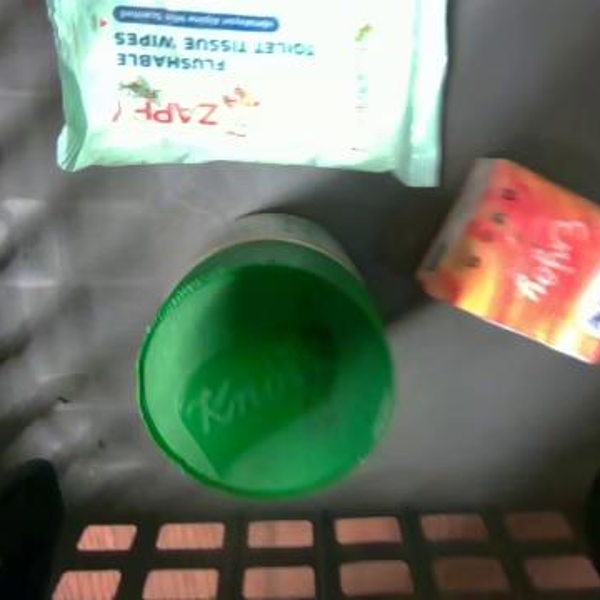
Input: How far do the fingertips need to slide left or right to match up with the red packet at x=542, y=264? Give it in centimeters. Return JSON. Count right as positive.
Output: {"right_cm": 7.8}
